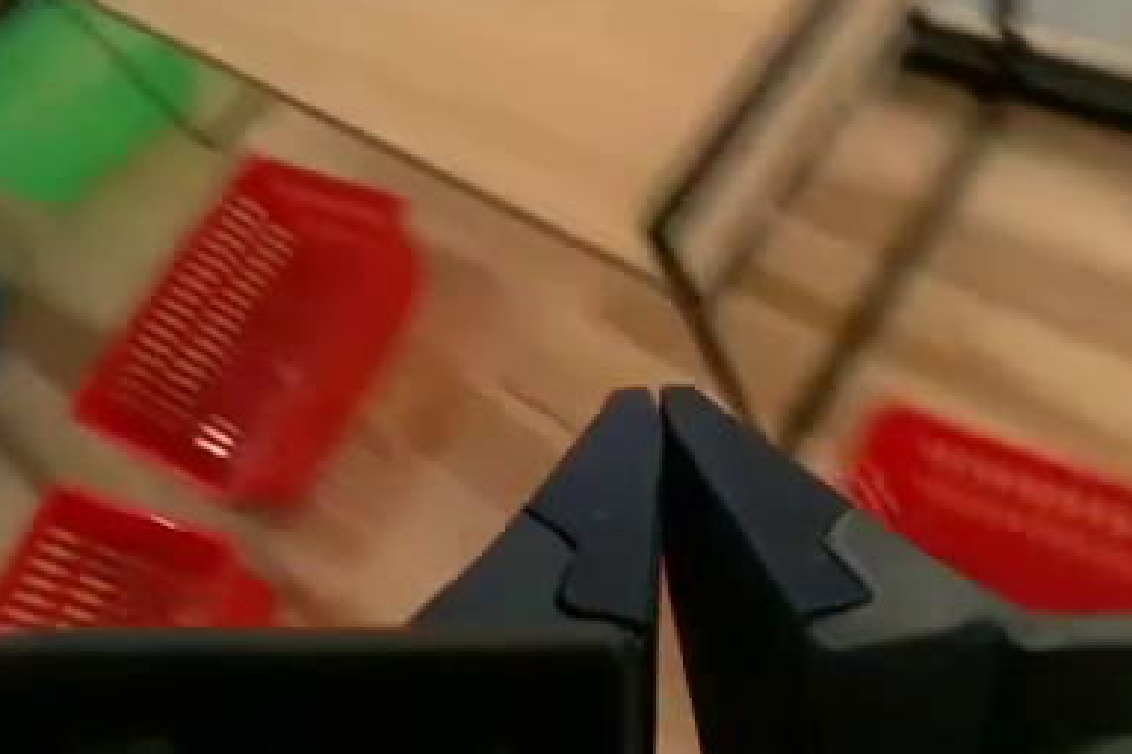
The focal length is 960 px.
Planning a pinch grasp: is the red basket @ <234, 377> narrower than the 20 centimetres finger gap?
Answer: Yes
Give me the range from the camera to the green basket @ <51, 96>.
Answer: 56.8 centimetres
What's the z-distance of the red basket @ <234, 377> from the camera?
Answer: 48.8 centimetres
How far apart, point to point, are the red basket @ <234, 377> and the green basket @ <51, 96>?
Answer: 22.6 centimetres
